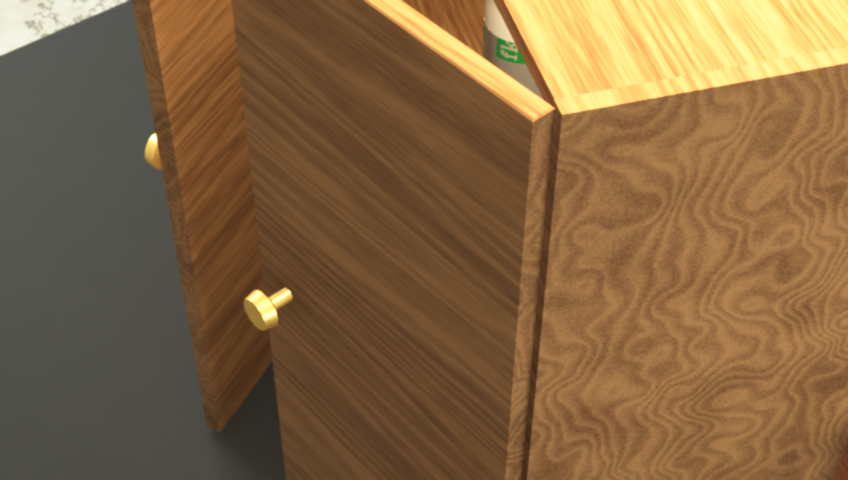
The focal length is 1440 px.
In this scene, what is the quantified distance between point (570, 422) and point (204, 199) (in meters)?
0.377

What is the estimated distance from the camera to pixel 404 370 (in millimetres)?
879

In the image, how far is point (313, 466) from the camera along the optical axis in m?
1.092

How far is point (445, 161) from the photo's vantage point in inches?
28.31

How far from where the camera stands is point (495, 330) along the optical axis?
0.764 meters

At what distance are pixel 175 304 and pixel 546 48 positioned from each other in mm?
747

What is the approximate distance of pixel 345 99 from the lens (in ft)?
2.522

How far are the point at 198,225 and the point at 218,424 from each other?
232 mm

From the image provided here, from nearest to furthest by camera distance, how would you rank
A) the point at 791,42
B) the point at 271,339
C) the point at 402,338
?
the point at 791,42, the point at 402,338, the point at 271,339

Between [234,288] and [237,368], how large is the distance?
9.2 centimetres

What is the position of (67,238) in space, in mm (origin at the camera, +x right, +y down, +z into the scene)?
(-349, -1, 1408)

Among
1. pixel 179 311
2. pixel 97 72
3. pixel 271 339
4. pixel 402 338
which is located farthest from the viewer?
pixel 97 72

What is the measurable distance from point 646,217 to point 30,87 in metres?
1.023

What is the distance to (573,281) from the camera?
0.730m

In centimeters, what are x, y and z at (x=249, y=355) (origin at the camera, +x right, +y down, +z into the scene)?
(-15.1, 10.0, 124.5)

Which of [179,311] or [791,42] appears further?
[179,311]

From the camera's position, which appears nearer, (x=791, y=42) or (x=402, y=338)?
(x=791, y=42)

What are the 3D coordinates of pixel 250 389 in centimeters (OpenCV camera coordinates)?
(-15.3, 13.2, 127.2)

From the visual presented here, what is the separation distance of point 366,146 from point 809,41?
0.237 metres

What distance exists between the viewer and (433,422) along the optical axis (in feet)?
2.897

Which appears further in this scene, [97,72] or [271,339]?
[97,72]

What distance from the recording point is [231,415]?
1252 millimetres

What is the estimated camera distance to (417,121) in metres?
0.721
